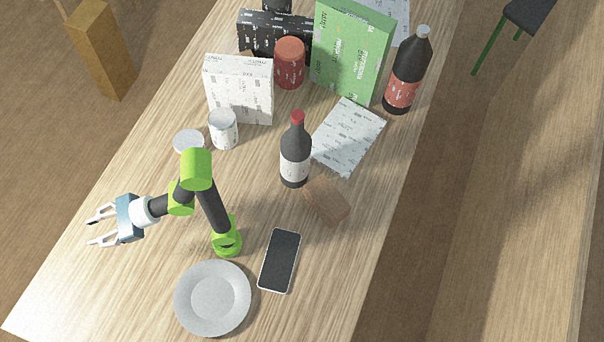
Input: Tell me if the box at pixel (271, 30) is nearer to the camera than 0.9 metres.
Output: nope
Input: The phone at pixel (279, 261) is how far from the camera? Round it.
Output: About 1.2 metres.
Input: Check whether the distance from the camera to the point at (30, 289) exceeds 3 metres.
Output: nope
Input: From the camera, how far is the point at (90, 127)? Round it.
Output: The depth is 2.4 metres.
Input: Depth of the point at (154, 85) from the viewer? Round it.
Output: Its depth is about 2.5 metres.
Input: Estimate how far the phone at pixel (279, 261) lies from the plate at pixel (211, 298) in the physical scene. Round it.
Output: Roughly 0.2 metres in a straight line.
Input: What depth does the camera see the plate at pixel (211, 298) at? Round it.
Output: 1.2 metres.
